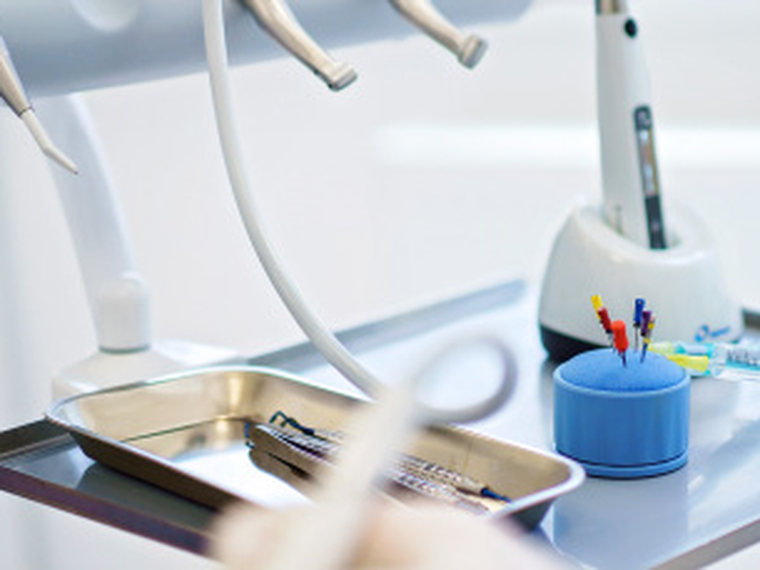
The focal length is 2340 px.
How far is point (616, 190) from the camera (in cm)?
96.2
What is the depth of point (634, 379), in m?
0.83
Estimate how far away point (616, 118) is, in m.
0.95
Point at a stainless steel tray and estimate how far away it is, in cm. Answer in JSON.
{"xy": [247, 397], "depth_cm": 89.8}
